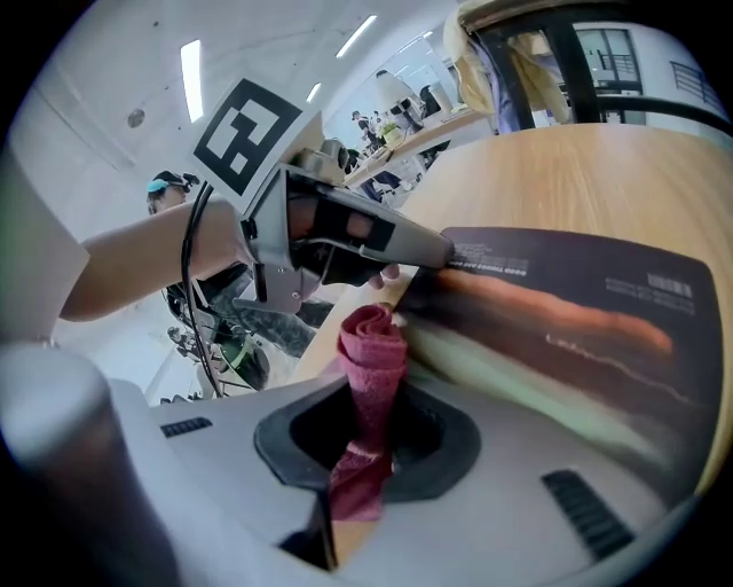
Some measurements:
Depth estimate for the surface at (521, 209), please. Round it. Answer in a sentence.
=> Measured from the camera, the surface at (521, 209) is 12 centimeters away.
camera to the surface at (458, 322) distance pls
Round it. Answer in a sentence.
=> The estimated depth of the surface at (458, 322) from the camera is 11 centimeters.
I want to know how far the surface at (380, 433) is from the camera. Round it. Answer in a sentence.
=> The surface at (380, 433) has a depth from the camera of 8 centimeters.
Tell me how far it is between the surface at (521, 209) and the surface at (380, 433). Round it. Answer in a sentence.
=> The segment joining the surface at (521, 209) and the surface at (380, 433) has a length of 21 centimeters.
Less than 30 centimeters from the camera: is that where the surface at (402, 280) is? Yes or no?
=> yes
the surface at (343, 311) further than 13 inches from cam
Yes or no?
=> no
